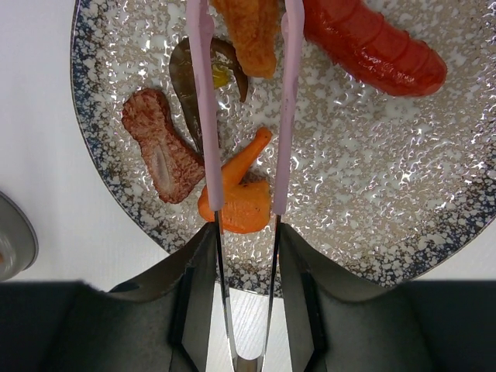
Prompt: If the ribbed brown-red chunk near (163, 154) drifted to the right in the image and the red sausage near (372, 46) didn't move, would the two get closer horizontally?
Response: yes

Prompt: Which vertical line of a 3x3 composition grid lies farther from the ribbed brown-red chunk near (163, 154): left or right?
Response: right

Prompt: Which direction, left or right, would a camera pan that heads away from the red sausage near (372, 46)?
Response: left

Prompt: Were the photo printed and hung upside down on a wall, which of the red sausage near (372, 46) or the ribbed brown-red chunk near (163, 154) would be seen nearer the floor?
Response: the red sausage

